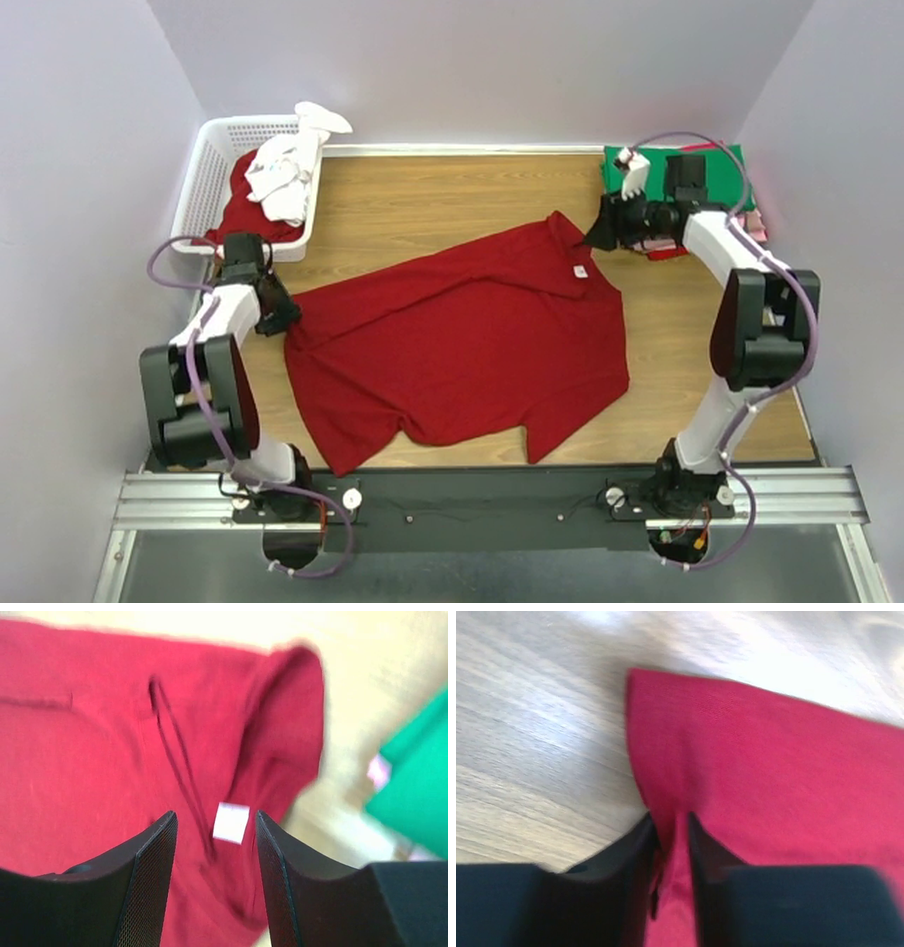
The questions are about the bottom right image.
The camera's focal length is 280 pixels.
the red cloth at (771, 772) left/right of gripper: right
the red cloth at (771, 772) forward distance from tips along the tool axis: 2.5 centimetres
